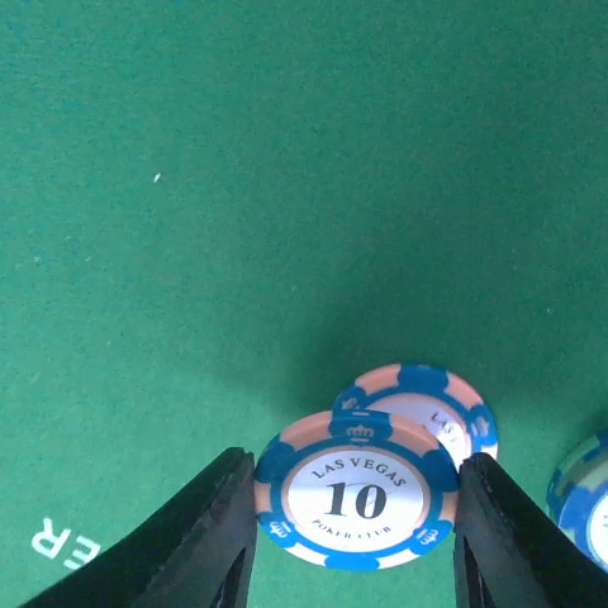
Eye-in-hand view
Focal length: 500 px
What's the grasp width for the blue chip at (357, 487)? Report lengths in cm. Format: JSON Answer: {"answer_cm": 2.9}
